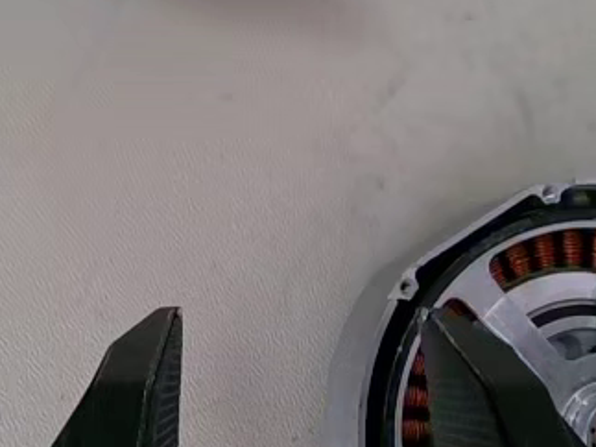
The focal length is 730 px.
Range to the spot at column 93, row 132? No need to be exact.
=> 6 inches
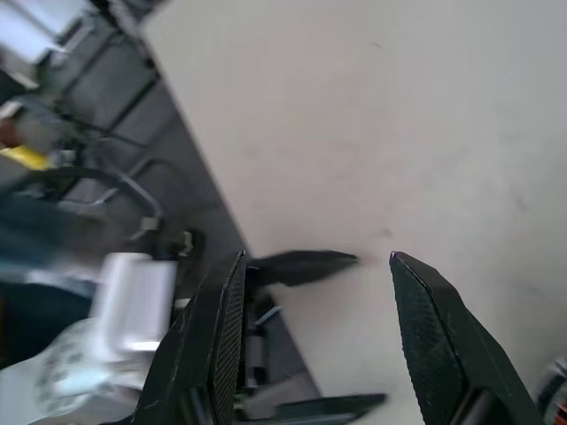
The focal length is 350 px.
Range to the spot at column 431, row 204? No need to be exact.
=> 9 inches
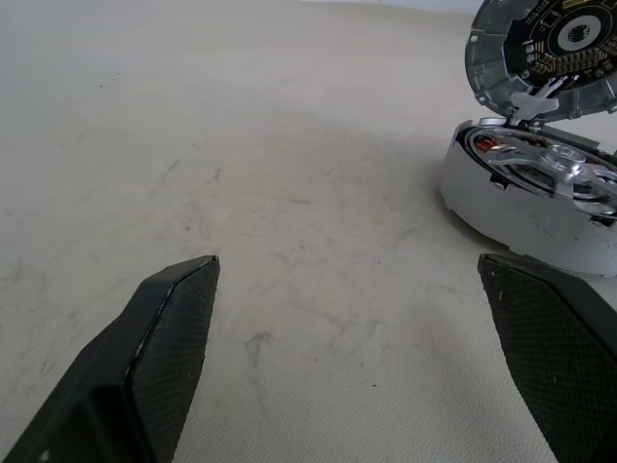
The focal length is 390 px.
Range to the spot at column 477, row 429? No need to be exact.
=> 4 inches
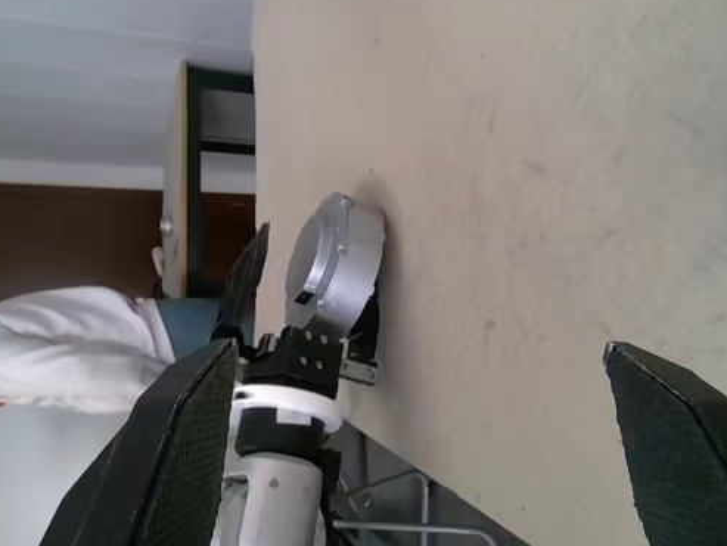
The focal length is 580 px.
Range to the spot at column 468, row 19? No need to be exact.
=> 10 inches
